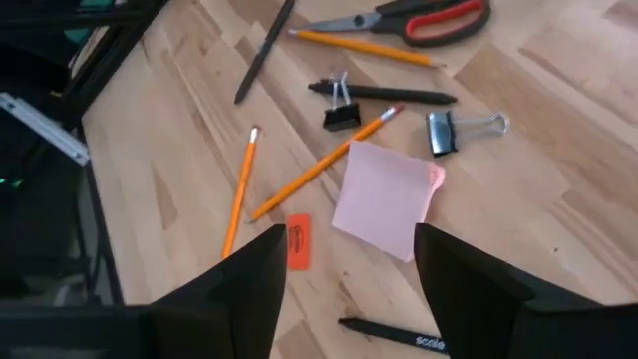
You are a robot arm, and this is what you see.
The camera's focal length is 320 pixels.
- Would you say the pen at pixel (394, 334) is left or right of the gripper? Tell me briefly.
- Pretty sure it's right.
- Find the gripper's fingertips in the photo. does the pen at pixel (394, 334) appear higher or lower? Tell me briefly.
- In the photo, the pen at pixel (394, 334) appears lower than the gripper's fingertips.
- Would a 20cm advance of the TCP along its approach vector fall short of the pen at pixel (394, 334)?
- no
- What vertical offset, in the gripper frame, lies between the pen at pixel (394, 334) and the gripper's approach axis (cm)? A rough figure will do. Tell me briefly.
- It's 13cm down.
